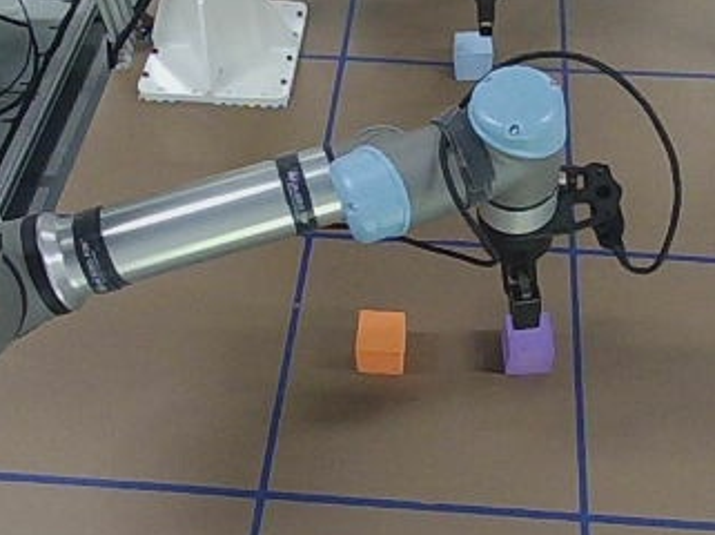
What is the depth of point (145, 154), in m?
1.339
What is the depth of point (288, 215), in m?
0.759
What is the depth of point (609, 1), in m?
1.570
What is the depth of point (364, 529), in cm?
99.5
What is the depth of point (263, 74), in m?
1.436
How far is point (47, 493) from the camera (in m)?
1.016
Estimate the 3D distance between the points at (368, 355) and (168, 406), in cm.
27.3
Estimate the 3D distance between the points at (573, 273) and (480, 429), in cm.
28.9
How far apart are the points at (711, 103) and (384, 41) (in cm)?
58.8
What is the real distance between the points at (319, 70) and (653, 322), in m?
0.729
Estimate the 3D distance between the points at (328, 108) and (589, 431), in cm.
69.8
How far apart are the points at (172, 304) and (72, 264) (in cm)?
46.2
